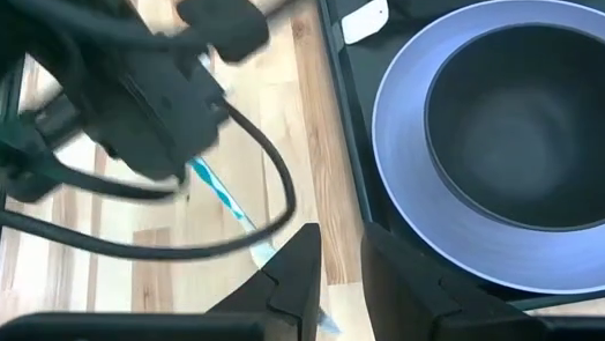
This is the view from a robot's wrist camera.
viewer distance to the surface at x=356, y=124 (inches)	13.4
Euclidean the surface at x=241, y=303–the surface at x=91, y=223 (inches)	14.2
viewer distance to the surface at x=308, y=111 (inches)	14.5
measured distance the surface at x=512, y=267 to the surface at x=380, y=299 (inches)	9.5
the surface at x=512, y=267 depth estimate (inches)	10.9
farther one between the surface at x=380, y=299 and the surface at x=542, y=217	surface at x=542, y=217
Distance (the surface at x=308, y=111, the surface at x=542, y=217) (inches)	8.5
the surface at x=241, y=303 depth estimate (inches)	2.4
